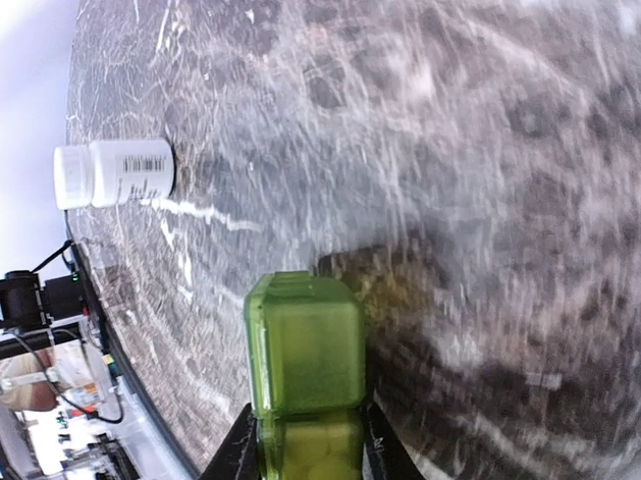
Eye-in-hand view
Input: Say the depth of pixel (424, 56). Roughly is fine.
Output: 0.07 m
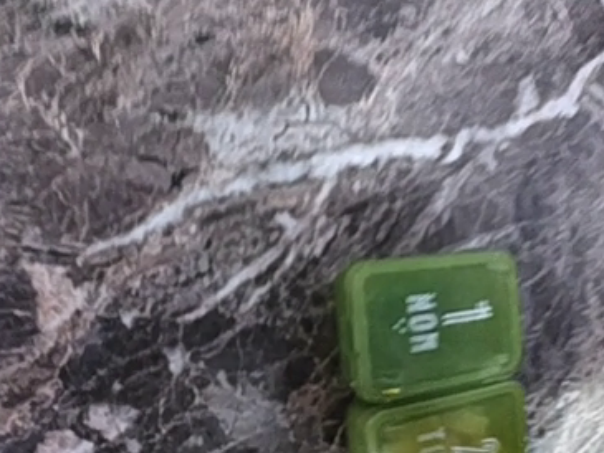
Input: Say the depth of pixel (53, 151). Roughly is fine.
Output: 0.12 m
